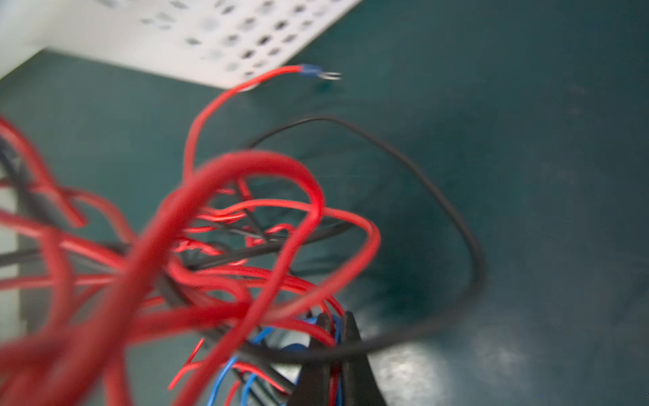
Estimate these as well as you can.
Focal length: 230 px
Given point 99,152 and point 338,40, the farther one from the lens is point 99,152.
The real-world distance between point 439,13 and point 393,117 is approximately 57 mm.
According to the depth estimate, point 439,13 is 124 mm from the camera.
